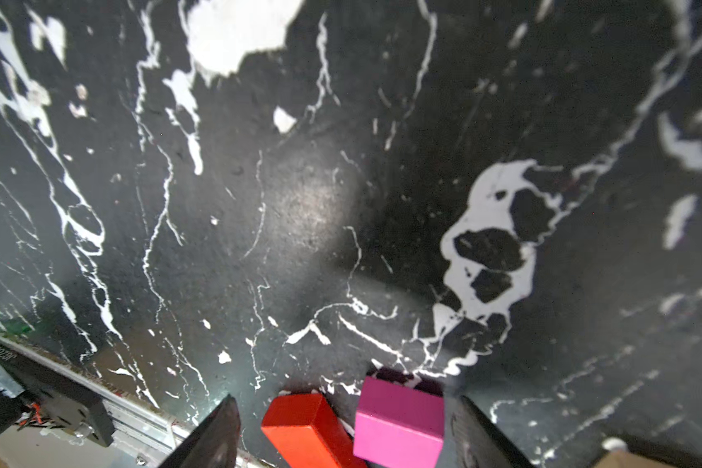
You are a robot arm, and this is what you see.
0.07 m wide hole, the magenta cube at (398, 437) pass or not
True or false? true
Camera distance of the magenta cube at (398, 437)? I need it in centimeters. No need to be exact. about 10 cm
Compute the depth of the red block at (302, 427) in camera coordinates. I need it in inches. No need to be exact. about 5 in
